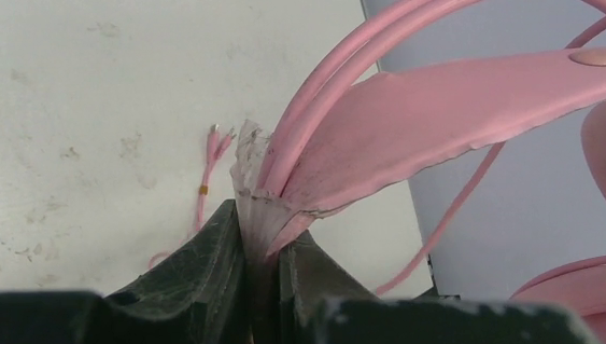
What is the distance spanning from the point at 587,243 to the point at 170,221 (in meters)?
0.632

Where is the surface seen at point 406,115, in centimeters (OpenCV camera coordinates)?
(2.6, -1.4, 11.9)

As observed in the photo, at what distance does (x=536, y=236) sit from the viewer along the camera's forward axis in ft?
2.613

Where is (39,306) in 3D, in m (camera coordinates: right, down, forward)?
(-0.019, 0.010, 0.033)

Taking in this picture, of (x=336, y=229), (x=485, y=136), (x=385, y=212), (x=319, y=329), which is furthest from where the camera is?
(x=385, y=212)

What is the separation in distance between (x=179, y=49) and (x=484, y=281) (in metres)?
0.671

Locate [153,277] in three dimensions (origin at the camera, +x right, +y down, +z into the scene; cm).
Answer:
(-2.7, 1.9, 8.4)

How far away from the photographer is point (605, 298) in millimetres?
209

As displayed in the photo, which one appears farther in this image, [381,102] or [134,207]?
[134,207]

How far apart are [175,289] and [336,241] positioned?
0.679 meters

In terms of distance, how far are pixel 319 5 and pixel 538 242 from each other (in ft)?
1.791

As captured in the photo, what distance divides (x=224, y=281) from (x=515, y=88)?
8.7 cm

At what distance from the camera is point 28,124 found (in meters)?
0.472

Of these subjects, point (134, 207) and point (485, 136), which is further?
point (134, 207)

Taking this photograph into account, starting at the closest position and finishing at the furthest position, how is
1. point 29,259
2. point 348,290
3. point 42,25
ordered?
point 348,290, point 29,259, point 42,25

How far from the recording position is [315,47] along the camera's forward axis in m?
0.786

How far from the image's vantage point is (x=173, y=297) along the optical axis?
74mm

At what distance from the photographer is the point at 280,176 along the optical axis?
0.374 feet

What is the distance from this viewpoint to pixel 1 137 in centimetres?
45.3

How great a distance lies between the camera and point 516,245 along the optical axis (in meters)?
0.823

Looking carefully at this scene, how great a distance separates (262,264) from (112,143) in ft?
1.563

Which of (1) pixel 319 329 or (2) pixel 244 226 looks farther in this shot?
(2) pixel 244 226

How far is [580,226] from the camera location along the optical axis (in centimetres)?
74.8
